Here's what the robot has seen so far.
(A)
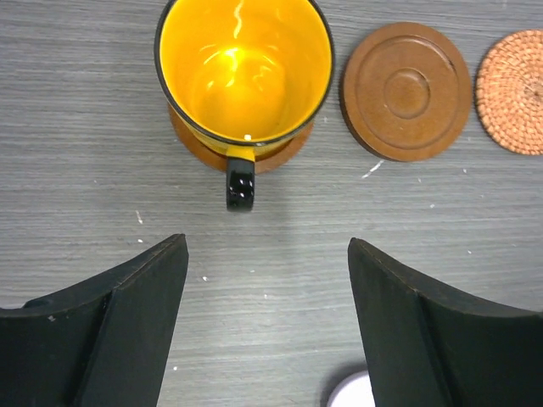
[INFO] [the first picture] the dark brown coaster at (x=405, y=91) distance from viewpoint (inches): 10
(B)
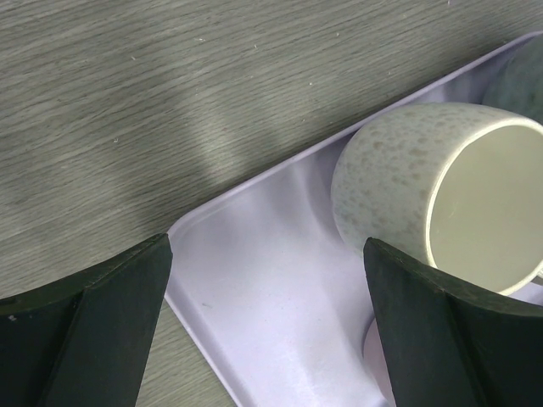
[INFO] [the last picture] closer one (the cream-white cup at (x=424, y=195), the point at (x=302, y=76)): cream-white cup at (x=424, y=195)
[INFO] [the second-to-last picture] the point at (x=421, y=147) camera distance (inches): 10
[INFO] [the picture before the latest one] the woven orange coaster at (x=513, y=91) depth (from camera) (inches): 11
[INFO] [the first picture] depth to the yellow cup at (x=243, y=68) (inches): 9
